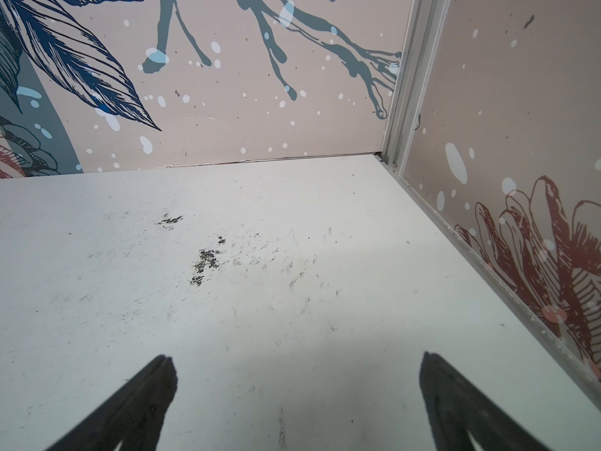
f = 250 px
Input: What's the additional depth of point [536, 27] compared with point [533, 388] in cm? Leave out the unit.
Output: 5.5
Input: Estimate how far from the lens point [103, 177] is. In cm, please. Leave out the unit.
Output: 39.4
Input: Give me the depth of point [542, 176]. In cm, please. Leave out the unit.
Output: 25.6
